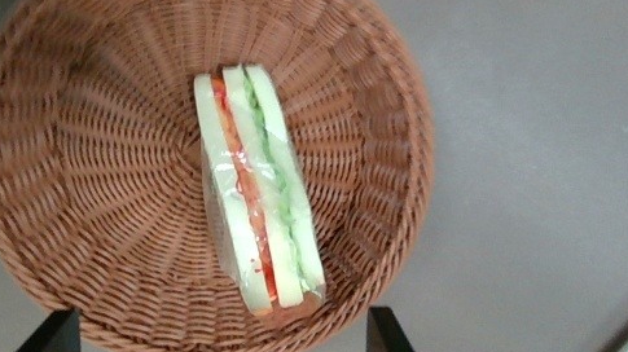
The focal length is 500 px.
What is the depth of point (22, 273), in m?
0.327
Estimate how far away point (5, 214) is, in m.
0.324
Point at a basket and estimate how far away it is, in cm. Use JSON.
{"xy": [44, 126], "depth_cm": 34.1}
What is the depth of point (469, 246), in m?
0.394
